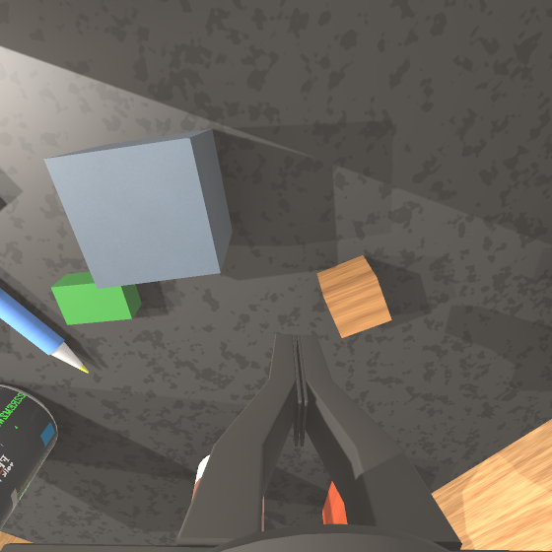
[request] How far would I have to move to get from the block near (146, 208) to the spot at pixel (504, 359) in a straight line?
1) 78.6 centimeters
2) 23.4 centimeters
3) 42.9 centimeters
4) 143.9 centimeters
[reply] 2
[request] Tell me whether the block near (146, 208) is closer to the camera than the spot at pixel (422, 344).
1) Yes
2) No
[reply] 1
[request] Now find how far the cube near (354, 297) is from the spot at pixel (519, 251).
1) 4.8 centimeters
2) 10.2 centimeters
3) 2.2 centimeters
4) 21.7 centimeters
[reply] 2
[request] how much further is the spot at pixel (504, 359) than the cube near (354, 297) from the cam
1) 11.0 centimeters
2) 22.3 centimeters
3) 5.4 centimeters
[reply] 3
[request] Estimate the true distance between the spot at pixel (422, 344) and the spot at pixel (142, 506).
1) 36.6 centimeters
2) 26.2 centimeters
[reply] 2
